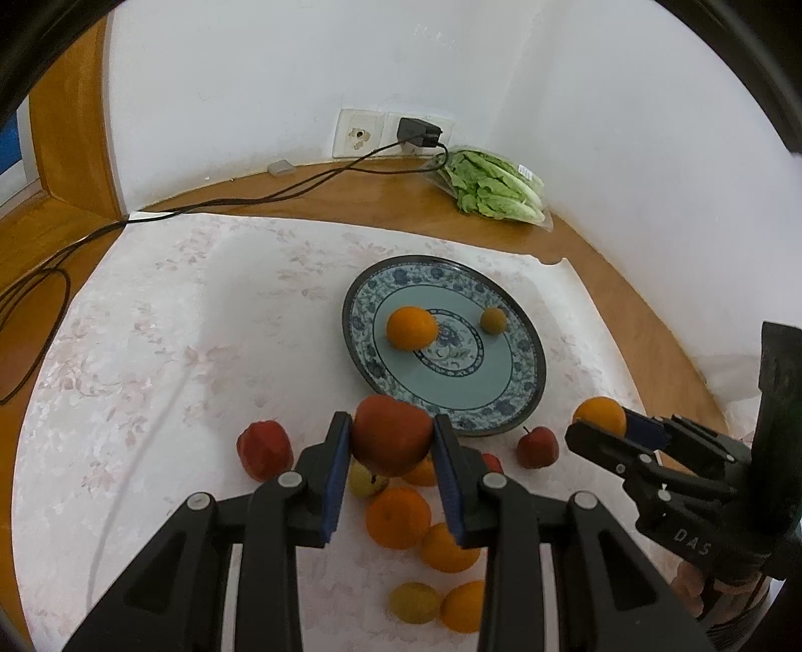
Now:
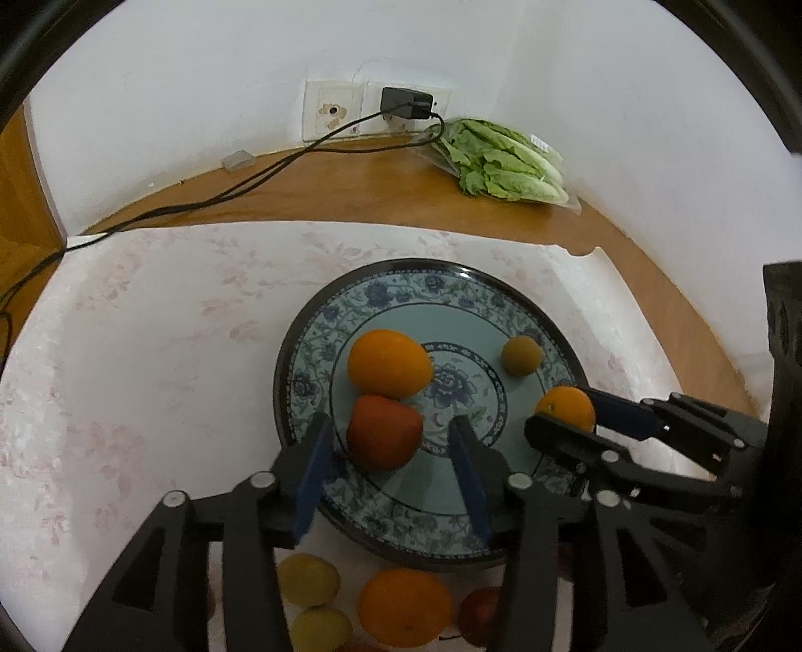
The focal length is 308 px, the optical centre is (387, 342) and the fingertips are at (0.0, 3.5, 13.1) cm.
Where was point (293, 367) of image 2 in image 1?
[352, 312]
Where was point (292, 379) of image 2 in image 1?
[352, 318]
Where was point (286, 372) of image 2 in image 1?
[348, 314]
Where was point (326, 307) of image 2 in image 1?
[369, 280]
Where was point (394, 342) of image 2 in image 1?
[411, 308]
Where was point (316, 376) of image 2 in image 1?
[364, 320]
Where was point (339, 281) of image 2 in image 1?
[375, 265]
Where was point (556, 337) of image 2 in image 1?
[520, 315]
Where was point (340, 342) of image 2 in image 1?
[377, 302]
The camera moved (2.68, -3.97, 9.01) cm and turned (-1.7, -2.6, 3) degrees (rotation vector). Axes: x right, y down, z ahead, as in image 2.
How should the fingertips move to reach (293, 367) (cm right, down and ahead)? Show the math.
In image 1: (352, 312)
Lens distortion: small
Corrected for the turn = (352, 312) rotated by (1.7, 2.6, -3) degrees = (364, 304)
Shift in x = 364 - 293 = 71 px
Pixels from centre = 364 - 387 = -23 px
Depth = (focal length * move right - pixels from centre * move ahead) / shift = (308 * 2.68 - (-23) * 9.01) / 71 = (825.44 - (-207.23)) / 71 = 1032.67 / 71 = 14.5 cm
Right of the camera: about -4.6 cm
Down from the camera: about 1.3 cm
From the fingertips = (right, down, depth) - fingertips = (-4.6, 1.3, 14.5) - (0.0, 3.5, 13.1) = (-4.6, -2.2, 1.4) cm
Would the fingertips close on that exact spot? no
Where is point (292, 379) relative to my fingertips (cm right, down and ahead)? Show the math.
In image 1: (352, 318)
Lens distortion: small
Corrected for the turn = (352, 318) rotated by (1.7, 2.6, -3) degrees = (365, 310)
Shift in x = 365 - 292 = 73 px
Pixels from centre = 365 - 387 = -22 px
Depth = (focal length * move right - pixels from centre * move ahead) / shift = (308 * 2.68 - (-22) * 9.01) / 73 = (825.44 - (-198.22)) / 73 = 1023.66 / 73 = 14.0 cm
Right of the camera: about -4.5 cm
Down from the camera: about 1.8 cm
From the fingertips = (right, down, depth) - fingertips = (-4.5, 1.8, 14.0) - (0.0, 3.5, 13.1) = (-4.5, -1.7, 0.9) cm
Would the fingertips close on that exact spot? maybe
